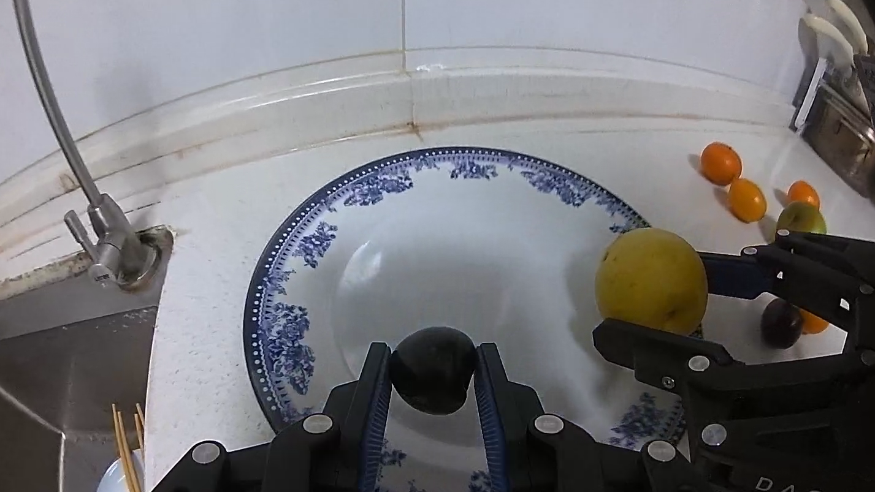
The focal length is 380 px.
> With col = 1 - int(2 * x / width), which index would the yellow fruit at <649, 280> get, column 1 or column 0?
column 0
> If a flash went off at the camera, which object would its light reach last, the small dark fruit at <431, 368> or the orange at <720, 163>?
the orange
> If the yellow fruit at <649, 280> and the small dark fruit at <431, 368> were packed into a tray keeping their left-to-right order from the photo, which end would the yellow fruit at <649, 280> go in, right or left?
right
